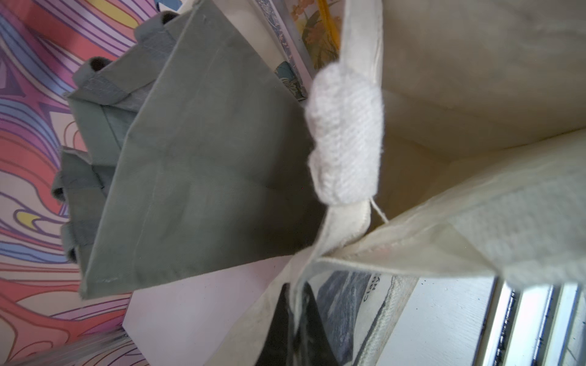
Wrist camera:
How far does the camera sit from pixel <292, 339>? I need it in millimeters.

65 mm

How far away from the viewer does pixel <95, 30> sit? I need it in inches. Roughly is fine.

17 in

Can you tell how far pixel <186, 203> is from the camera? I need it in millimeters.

181 mm

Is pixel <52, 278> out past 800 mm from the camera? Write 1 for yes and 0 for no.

0

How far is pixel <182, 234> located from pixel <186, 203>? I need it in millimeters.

26 mm

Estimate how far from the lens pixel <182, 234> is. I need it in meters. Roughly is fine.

0.18 m

